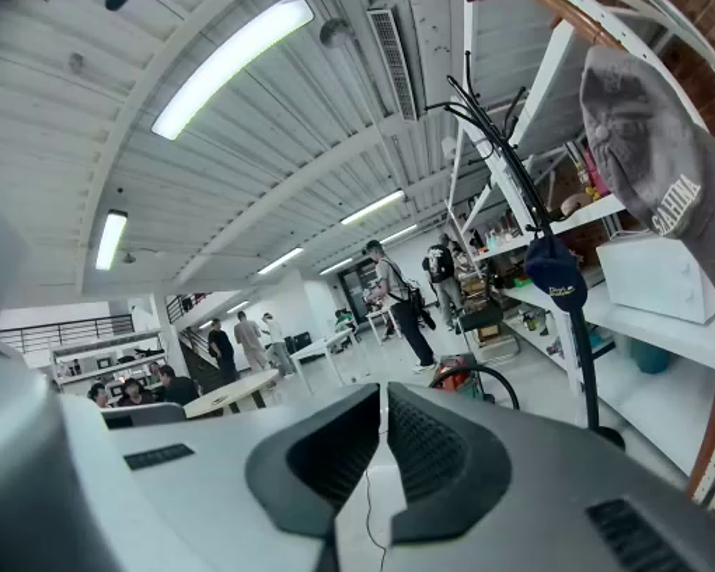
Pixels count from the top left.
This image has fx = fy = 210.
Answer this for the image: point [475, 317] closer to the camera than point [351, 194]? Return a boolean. True
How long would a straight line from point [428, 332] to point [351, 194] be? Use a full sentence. The real-world distance between point [428, 332] and point [351, 194] is approximately 10.3 feet.
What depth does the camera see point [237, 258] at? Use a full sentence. Looking through the camera, point [237, 258] is about 14.0 feet away.
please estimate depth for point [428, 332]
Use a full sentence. The photo places point [428, 332] at a depth of 13.7 feet.
